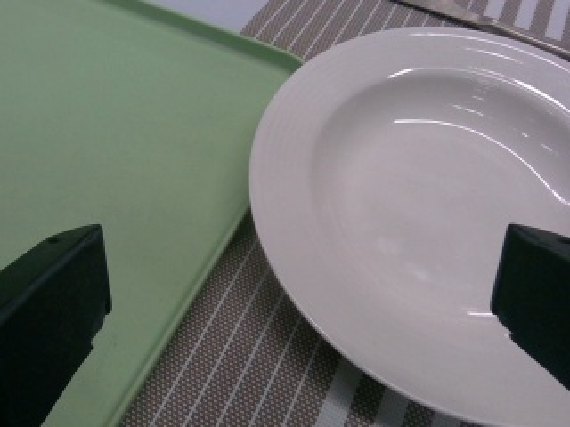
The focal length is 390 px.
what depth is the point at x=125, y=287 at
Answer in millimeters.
187 mm.
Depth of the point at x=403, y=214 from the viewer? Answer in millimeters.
210 mm.
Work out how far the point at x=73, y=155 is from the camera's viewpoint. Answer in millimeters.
221 mm.
